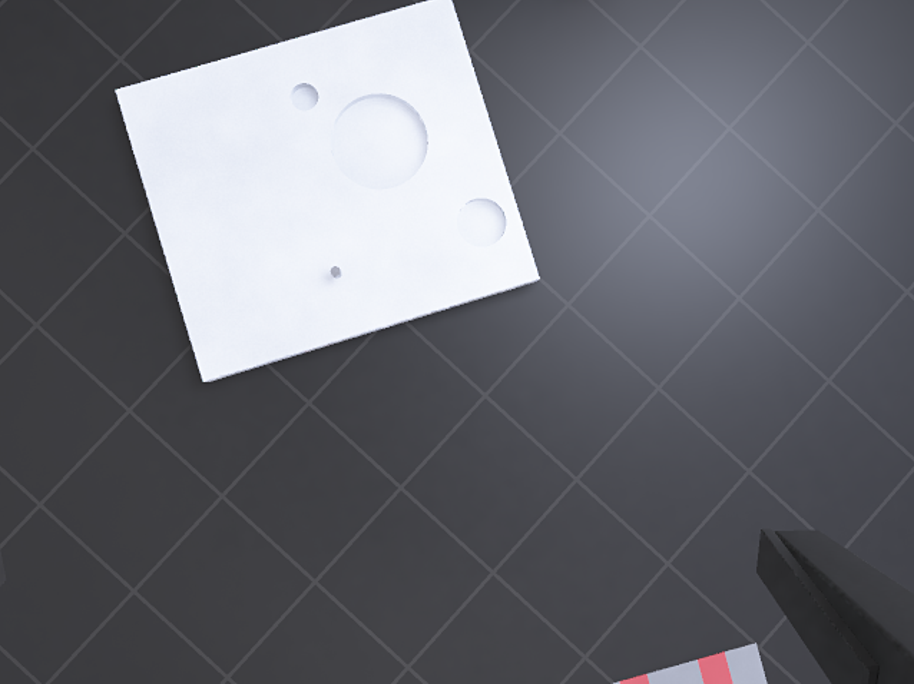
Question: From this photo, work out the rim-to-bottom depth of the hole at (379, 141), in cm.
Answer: around 0.5 cm

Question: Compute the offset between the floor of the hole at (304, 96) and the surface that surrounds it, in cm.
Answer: around 0.5 cm

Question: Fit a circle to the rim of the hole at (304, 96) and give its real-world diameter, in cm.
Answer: around 1.2 cm

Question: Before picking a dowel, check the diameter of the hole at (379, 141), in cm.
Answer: around 4.1 cm

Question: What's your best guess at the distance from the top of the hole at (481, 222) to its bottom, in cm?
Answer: around 0.4 cm

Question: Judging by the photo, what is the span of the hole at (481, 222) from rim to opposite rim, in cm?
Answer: around 2.1 cm

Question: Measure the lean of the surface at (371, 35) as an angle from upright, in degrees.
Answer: around 90 degrees

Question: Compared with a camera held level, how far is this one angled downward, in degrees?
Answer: around 86 degrees

